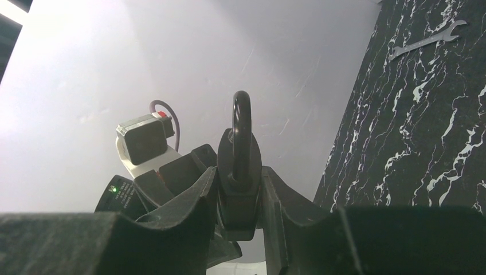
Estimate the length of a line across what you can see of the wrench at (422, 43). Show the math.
Physical span ≈ 14.3 cm
Endpoints: (388, 58), (451, 31)
Span in pixels = √((451 − 388)² + (58 − 31)²) = 69 px
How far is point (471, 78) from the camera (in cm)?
38.5
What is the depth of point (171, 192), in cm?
23.0
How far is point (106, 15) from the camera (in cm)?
69.8
